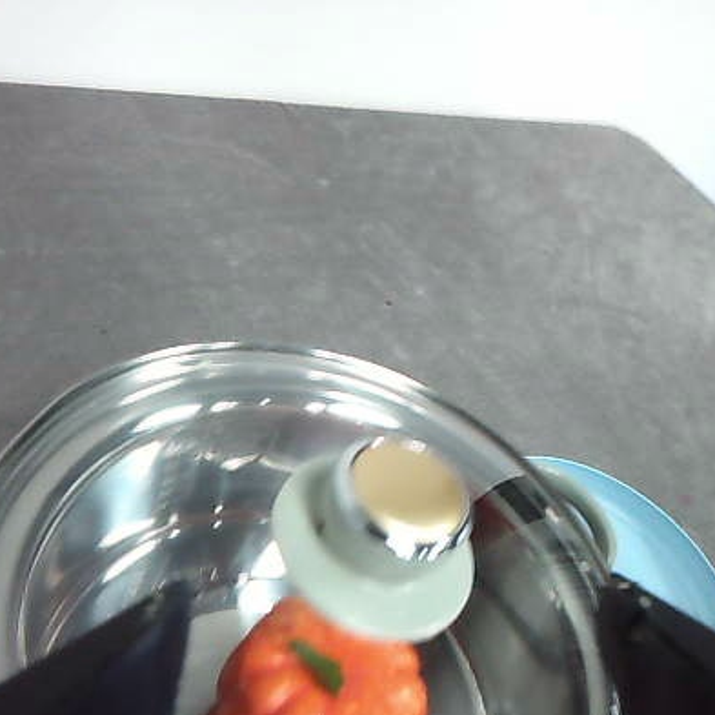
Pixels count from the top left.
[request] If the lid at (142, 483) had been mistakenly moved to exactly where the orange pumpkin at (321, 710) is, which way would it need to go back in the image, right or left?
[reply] Left.
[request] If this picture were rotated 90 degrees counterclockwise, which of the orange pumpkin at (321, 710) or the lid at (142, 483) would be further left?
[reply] The lid.
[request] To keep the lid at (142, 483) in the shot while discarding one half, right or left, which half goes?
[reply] Right.
